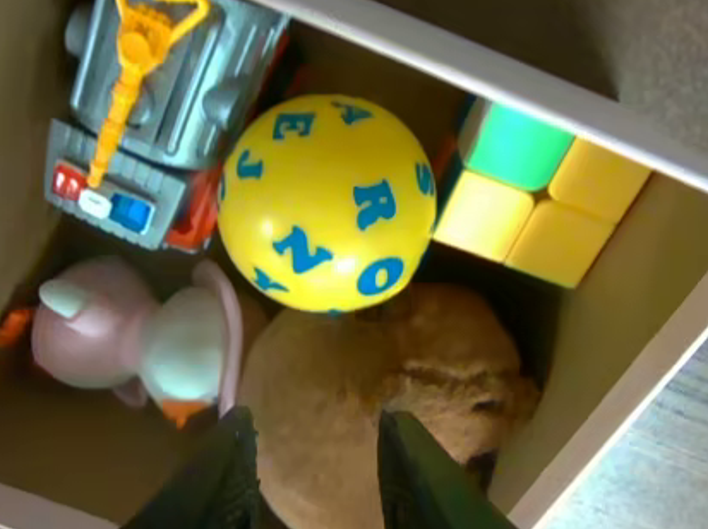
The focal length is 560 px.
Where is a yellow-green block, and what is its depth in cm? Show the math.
Location: (564, 235)
Edges: (525, 227), (594, 261)
Span in pixels = sqrt((594 - 525)**2 + (261 - 227)**2) = 77 px
Physical span ~ 2.4 cm
Depth = focal length * physical span / span in pixels = 560 * 2.4 / 77 = 17.5 cm
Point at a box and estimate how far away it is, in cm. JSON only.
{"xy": [21, 451], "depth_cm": 19.6}
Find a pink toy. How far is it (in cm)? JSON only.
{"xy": [119, 343], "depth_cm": 20.8}
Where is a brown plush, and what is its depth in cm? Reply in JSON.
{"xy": [420, 360], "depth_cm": 16.3}
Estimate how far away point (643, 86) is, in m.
0.195
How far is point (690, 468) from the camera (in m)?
0.263
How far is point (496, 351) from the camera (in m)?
0.168
